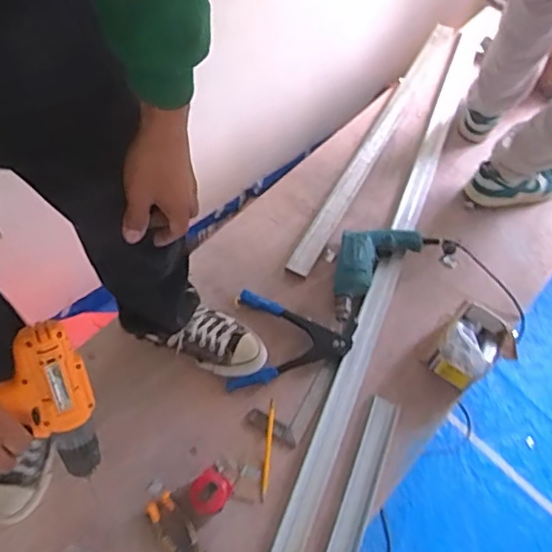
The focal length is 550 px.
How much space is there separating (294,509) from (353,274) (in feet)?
1.481

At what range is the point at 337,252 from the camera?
1.174 metres

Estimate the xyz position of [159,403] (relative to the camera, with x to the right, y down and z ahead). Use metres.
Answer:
(-0.217, 0.238, 1.031)

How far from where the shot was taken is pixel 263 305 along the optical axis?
44.05 inches

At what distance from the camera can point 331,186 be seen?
50.04 inches

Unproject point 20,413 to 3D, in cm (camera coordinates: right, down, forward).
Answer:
(-26.5, 14.2, 57.4)

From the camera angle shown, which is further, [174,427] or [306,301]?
[306,301]

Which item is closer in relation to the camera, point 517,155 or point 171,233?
point 171,233

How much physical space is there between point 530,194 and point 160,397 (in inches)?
35.63

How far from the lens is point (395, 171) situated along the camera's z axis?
1.320 m

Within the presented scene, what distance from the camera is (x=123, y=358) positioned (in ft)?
3.512

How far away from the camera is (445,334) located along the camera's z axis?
1.042 metres

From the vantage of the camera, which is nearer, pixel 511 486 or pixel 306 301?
pixel 306 301

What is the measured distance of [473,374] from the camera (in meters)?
0.989

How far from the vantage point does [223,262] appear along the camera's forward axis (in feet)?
4.013

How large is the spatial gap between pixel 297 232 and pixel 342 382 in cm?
35.8

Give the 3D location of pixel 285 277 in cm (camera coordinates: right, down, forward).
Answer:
(2.1, 0.2, 115.1)

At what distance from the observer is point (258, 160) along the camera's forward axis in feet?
6.719

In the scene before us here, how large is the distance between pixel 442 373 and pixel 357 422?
0.184 metres

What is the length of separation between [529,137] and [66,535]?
45.03 inches

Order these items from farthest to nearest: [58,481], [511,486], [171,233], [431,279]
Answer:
1. [511,486]
2. [431,279]
3. [58,481]
4. [171,233]

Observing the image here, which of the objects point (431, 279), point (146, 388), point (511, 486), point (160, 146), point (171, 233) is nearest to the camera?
point (160, 146)

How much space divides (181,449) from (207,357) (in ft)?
0.552
